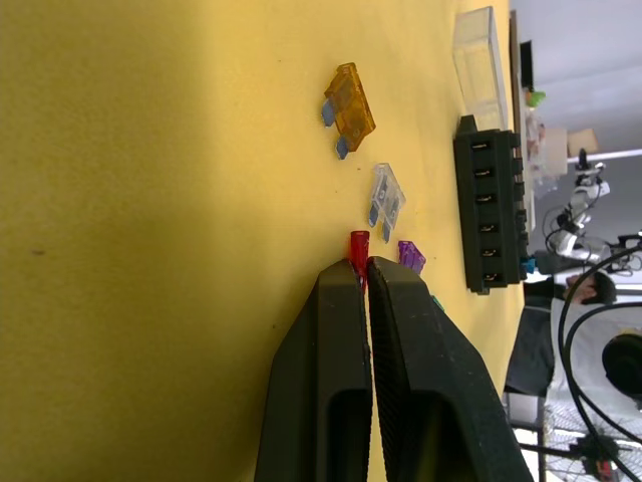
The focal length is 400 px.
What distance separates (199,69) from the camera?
0.07 m

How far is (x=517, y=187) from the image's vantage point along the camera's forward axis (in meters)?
0.23

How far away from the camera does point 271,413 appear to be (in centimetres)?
6.0

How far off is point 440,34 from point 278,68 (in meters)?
0.17

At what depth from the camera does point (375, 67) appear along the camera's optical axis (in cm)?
13.1

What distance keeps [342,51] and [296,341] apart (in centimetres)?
8.3

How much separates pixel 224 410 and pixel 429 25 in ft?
0.67

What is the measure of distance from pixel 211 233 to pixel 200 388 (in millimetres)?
25

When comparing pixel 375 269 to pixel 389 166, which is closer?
pixel 375 269

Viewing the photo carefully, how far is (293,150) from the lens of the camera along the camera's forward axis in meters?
0.09

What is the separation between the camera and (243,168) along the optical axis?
7.4 cm

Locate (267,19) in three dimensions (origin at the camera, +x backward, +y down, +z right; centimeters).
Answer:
(-8.2, -4.6, -1.1)

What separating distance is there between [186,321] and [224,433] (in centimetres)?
2.1

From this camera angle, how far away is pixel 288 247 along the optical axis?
8.4 cm

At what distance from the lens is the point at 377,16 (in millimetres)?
134

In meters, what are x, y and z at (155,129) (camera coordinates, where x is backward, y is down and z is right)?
(-0.060, -0.016, -0.025)

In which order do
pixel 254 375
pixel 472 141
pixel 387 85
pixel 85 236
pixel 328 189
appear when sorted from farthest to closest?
pixel 472 141, pixel 387 85, pixel 328 189, pixel 254 375, pixel 85 236

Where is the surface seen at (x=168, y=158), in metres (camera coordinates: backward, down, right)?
(-0.061, -0.012, -0.023)

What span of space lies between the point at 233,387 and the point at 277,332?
1.4 centimetres

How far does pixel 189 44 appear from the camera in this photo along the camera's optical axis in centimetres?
6.5

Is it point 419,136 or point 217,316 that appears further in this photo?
point 419,136

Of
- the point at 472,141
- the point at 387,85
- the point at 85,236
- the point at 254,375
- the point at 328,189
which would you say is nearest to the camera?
the point at 85,236
